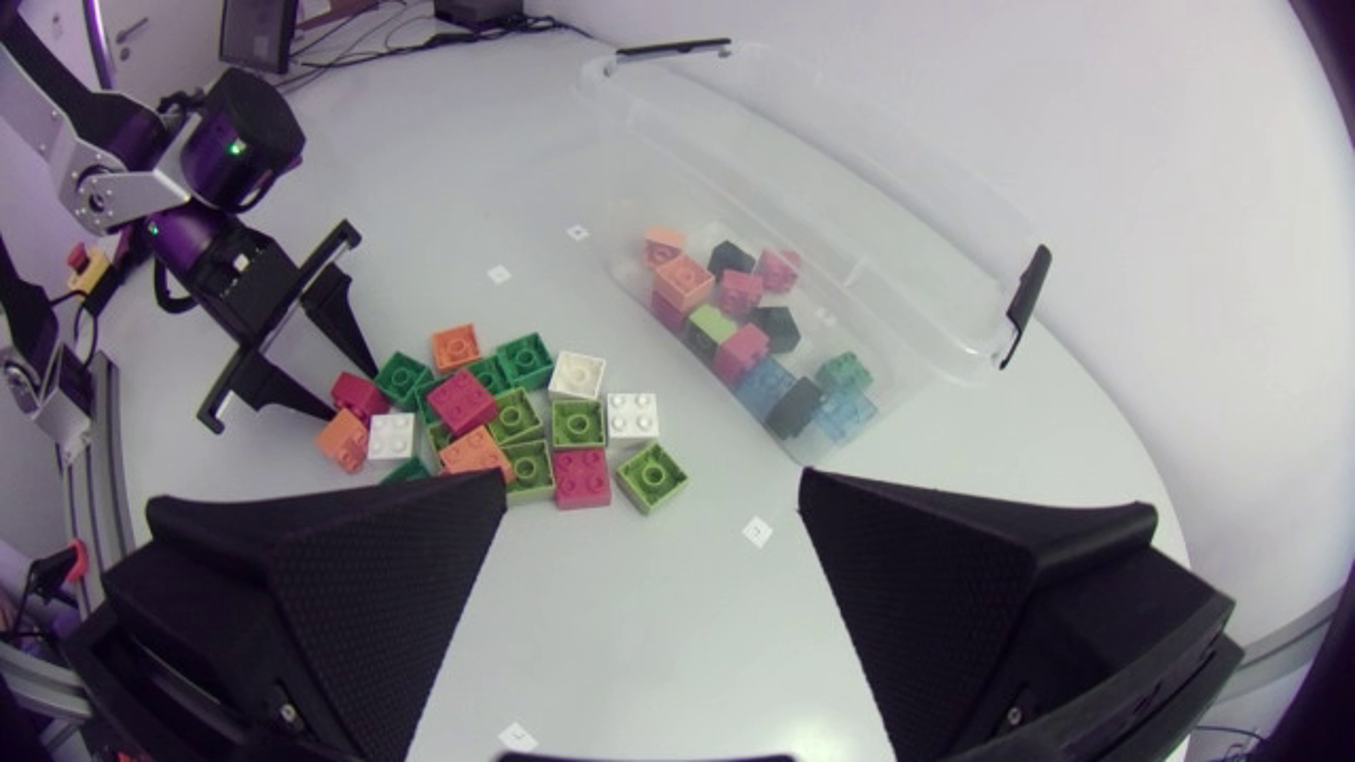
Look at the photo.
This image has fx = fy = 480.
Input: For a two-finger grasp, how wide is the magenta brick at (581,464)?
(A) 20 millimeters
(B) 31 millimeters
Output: (B)
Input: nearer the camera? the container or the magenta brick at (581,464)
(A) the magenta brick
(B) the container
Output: (A)
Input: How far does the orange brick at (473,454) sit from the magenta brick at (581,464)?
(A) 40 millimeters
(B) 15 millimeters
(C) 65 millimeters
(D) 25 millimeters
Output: (C)
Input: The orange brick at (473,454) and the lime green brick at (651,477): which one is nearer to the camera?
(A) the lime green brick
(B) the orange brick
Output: (B)
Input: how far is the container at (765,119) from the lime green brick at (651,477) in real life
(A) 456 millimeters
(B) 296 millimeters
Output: (B)
